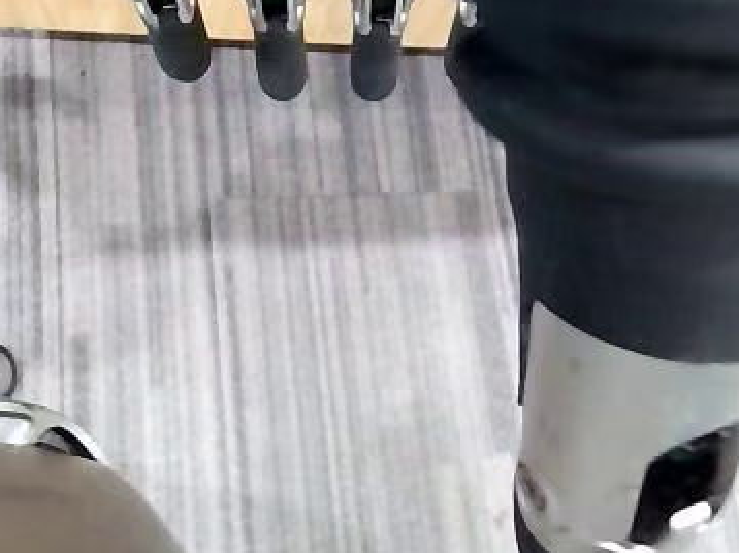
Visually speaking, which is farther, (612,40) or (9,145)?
(9,145)

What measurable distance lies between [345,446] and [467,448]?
0.435 ft

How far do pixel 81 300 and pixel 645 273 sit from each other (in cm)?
58.5

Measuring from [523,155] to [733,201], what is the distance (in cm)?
2.1

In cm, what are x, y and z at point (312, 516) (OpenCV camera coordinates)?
(-5.5, 22.7, 60.4)

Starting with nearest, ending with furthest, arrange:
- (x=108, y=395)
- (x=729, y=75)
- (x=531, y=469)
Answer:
(x=729, y=75), (x=531, y=469), (x=108, y=395)

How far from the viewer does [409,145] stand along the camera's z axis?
704mm

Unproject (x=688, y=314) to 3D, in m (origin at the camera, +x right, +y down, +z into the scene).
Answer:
(0.036, 0.004, 0.072)

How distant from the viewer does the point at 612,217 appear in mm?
69

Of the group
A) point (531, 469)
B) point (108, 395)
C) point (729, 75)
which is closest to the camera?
point (729, 75)

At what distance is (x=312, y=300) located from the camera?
25.31 inches

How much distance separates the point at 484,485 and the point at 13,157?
0.568 metres

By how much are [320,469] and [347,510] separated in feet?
0.155

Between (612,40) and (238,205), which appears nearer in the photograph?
(612,40)

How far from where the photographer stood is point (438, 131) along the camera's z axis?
718 mm

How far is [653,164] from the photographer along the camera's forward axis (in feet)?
0.200

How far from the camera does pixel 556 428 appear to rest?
9.2 centimetres

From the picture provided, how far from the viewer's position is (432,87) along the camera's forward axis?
0.721 metres

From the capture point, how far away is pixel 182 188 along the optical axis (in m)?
0.617

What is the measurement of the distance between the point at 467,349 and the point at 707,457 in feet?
1.979

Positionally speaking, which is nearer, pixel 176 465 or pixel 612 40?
pixel 612 40

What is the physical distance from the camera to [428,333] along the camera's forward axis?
67.5 centimetres

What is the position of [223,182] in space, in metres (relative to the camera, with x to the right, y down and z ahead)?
(-0.150, -0.097, 0.631)
